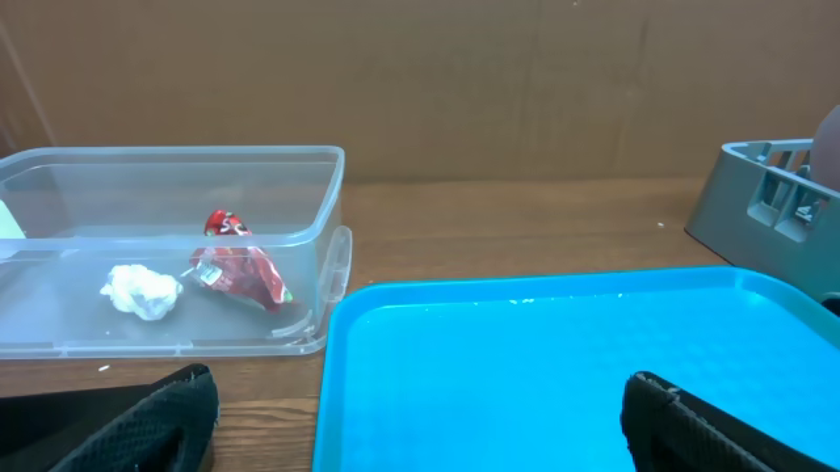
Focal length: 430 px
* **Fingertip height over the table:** 17 cm
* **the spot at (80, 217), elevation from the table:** 3 cm
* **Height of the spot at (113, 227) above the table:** 2 cm
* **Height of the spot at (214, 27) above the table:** 20 cm
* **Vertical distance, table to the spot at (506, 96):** 12 cm
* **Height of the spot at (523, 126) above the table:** 8 cm
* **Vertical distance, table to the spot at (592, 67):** 16 cm
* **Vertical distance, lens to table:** 25 cm
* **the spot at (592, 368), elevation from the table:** 0 cm
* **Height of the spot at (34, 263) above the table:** 9 cm
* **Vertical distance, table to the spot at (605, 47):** 18 cm
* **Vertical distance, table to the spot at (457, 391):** 0 cm
